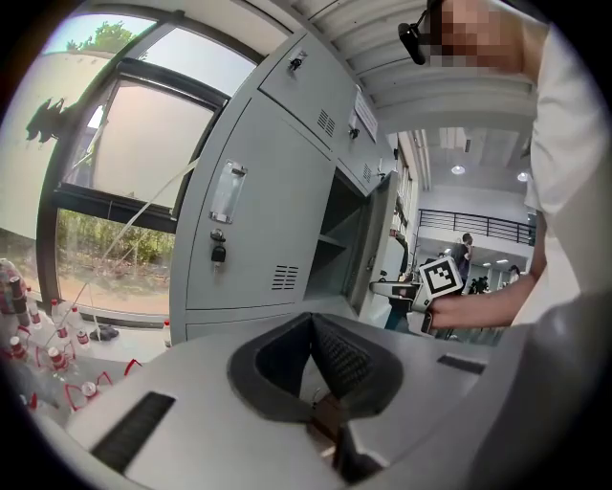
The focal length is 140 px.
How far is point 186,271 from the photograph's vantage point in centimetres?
19.5

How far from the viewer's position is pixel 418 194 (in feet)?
14.051

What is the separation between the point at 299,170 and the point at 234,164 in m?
0.152

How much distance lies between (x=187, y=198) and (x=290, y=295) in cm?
30.9

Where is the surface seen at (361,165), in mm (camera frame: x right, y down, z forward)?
(214, -316, 515)

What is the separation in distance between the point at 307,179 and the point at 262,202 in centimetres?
13.6

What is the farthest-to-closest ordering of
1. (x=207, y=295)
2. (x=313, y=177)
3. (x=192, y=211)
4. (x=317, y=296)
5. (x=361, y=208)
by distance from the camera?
1. (x=361, y=208)
2. (x=317, y=296)
3. (x=313, y=177)
4. (x=207, y=295)
5. (x=192, y=211)

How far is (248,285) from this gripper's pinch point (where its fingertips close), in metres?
0.217

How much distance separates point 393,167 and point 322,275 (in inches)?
33.09

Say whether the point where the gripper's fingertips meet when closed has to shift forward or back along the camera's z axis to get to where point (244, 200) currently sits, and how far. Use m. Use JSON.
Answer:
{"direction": "forward", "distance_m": 0.137}

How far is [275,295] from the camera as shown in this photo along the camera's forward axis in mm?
333

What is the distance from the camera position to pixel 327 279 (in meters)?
0.668

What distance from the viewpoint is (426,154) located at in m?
3.279

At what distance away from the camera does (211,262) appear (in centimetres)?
22.4

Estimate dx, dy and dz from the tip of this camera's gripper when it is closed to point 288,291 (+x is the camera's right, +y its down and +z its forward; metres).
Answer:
(-0.059, 0.068, 0.249)

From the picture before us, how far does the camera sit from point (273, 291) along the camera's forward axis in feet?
1.070

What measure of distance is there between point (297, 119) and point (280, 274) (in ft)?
1.241

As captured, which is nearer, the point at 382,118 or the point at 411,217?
the point at 382,118

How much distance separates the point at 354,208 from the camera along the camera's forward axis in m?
0.634

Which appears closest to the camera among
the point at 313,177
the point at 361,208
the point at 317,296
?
the point at 313,177

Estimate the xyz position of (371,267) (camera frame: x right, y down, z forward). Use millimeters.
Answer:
(166, 61, 358)

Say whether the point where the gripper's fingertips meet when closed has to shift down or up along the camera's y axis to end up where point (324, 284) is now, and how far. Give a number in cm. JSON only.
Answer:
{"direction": "down", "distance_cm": 14.1}

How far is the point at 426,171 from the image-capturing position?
384.4 centimetres

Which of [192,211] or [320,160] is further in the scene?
[320,160]

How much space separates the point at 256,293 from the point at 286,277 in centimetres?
8.2

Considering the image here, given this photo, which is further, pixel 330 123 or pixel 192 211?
pixel 330 123

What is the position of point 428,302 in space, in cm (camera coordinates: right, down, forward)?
(22.2, 10.8, 20.9)
